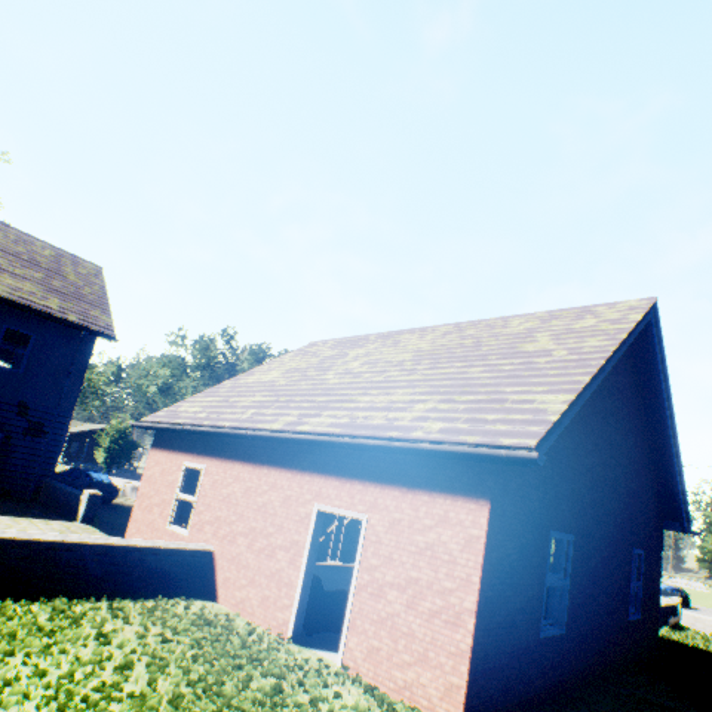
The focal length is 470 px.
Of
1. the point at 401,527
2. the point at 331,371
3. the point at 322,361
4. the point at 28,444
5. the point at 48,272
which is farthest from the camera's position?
the point at 48,272

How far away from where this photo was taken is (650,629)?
11.5m

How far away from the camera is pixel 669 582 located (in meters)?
71.5

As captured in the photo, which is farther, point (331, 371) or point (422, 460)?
point (331, 371)

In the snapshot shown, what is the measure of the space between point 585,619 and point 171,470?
9694 mm

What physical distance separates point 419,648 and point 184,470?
7478 mm

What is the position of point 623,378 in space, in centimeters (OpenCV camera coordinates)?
(597, 57, 1047)

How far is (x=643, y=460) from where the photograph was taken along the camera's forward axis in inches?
451

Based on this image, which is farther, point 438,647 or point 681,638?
point 681,638

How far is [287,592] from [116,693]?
340 cm

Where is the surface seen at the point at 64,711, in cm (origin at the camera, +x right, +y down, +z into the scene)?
(-265, 325, 408)

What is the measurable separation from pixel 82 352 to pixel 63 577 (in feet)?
46.1

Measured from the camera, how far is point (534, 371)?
316 inches

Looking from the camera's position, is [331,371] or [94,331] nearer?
[331,371]

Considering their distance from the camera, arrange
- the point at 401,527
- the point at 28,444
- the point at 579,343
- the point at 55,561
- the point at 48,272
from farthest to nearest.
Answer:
the point at 48,272 > the point at 28,444 > the point at 579,343 > the point at 55,561 > the point at 401,527

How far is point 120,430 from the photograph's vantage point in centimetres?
4518

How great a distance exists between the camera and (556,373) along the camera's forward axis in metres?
7.67

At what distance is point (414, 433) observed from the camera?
22.6 ft

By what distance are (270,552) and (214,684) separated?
3146 millimetres

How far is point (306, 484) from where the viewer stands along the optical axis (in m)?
8.31

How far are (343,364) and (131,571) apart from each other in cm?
696

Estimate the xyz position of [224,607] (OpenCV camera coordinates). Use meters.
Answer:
(-2.46, 4.77, 8.59)

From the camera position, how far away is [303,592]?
7.58 meters
